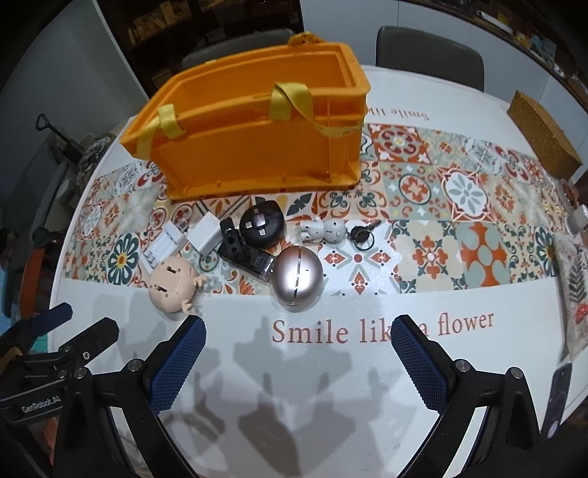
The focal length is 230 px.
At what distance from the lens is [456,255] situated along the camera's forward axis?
9.23 inches

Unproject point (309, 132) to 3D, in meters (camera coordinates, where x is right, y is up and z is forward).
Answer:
(0.012, 0.123, 0.207)

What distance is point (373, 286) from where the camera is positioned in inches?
9.32

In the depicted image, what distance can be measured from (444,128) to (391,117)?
0.367 feet

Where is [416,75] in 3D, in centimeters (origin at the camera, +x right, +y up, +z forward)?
(32.7, 48.7, 41.3)

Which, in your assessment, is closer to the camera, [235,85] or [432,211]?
[432,211]

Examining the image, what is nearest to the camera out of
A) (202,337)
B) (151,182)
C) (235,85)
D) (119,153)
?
(202,337)

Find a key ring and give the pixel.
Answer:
[361, 235]

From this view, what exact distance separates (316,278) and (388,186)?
0.166 metres

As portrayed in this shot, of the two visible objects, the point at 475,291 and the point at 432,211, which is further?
the point at 432,211

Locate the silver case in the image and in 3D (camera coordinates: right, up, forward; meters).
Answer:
[298, 277], at (0.001, -0.024, 0.223)

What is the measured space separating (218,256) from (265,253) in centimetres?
7.2

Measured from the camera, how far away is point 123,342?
247 mm

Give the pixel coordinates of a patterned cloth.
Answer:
(573, 279)

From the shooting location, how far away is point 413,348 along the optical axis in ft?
0.275

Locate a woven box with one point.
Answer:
(543,136)

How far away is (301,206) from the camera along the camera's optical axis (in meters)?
0.286

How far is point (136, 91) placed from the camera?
96.2 cm

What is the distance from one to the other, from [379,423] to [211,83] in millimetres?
526

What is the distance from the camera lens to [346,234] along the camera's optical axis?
0.865 ft

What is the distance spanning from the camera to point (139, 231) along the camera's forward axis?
315 mm

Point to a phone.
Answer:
[557,396]
